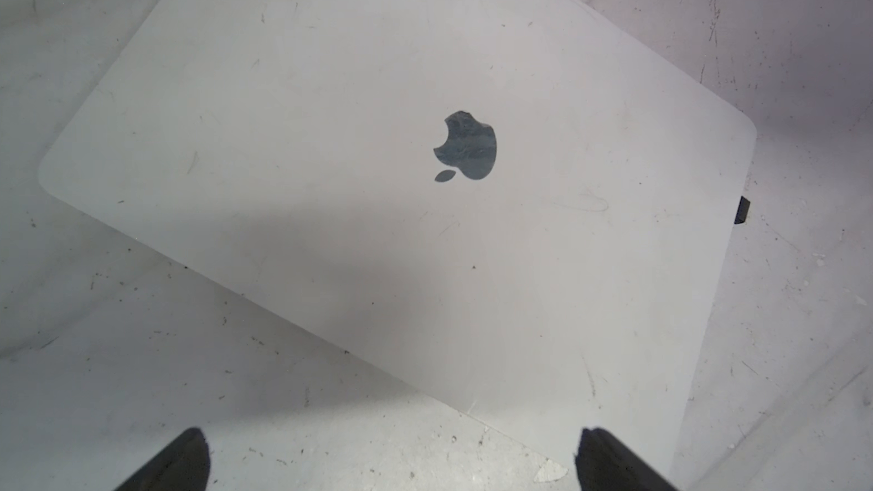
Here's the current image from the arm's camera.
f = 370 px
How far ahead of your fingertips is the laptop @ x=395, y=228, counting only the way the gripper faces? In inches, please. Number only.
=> 3.6
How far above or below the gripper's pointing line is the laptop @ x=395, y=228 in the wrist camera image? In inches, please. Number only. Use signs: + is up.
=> 0.6
